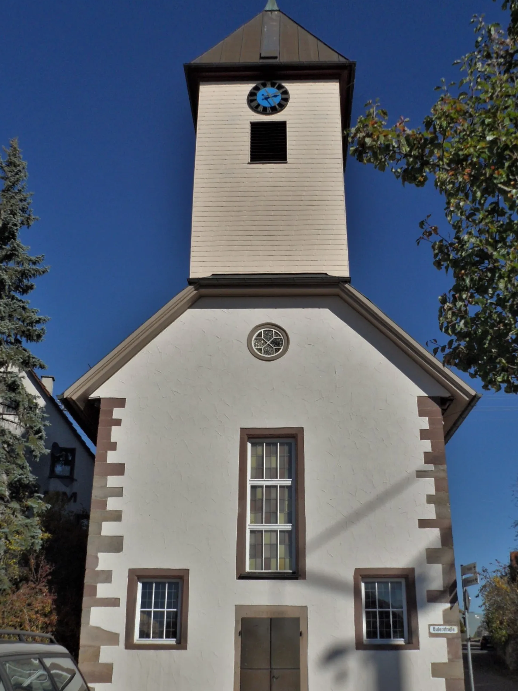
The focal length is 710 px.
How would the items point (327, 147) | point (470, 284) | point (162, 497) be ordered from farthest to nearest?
point (327, 147), point (162, 497), point (470, 284)

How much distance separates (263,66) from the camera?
18.0 meters

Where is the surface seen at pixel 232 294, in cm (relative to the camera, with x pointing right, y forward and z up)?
(-54, 1464, 106)

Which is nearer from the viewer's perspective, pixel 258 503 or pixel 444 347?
pixel 444 347

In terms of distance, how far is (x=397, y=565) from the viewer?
1216 cm

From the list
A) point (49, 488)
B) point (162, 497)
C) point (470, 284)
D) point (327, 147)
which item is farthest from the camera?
point (49, 488)

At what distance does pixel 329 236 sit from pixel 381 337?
10.5 feet

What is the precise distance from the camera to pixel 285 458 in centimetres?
1325

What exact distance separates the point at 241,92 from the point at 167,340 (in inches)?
295

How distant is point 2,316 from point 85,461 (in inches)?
294

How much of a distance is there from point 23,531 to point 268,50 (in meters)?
13.5

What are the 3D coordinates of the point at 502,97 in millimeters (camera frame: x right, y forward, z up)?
(3464, 10084, 3518)

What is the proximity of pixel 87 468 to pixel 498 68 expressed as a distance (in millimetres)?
18351

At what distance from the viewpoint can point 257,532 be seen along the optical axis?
12699 millimetres

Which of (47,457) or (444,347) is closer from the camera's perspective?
(444,347)

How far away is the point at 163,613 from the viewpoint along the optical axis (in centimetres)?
1219

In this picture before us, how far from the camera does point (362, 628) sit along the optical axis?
11.8 metres

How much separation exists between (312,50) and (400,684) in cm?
1506

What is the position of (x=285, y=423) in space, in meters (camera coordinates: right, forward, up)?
(0.49, 13.27, -1.46)

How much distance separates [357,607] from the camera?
11.9 metres

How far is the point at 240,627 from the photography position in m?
11.9

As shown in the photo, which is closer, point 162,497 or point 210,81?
point 162,497

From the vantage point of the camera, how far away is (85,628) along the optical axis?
12012 millimetres
